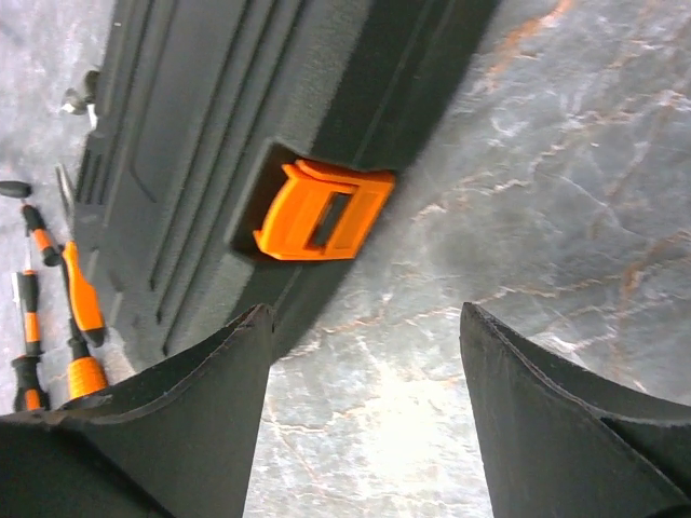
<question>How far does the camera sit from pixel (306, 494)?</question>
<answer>Approx. 0.245 meters.</answer>
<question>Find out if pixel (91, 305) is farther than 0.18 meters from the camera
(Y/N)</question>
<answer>Y.</answer>
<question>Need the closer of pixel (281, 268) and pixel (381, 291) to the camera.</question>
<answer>Pixel (281, 268).</answer>
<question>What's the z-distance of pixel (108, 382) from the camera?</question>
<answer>Approx. 0.411 meters.</answer>
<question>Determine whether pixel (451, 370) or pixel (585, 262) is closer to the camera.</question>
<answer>Pixel (585, 262).</answer>
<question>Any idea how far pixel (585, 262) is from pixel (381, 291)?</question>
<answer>Approx. 0.085 meters.</answer>
